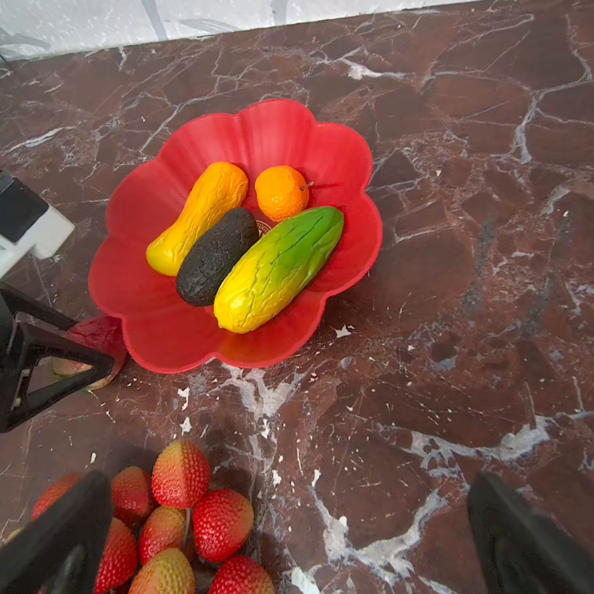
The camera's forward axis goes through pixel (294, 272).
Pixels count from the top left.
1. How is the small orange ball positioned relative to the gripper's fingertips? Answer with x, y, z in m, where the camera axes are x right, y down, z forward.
-0.001, -0.124, 0.215
